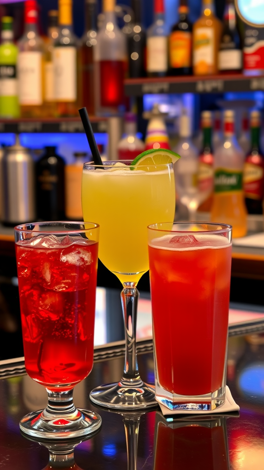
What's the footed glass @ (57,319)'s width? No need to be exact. 57 mm.
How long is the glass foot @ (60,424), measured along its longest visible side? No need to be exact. 65 mm.
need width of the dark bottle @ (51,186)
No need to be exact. 67 mm.
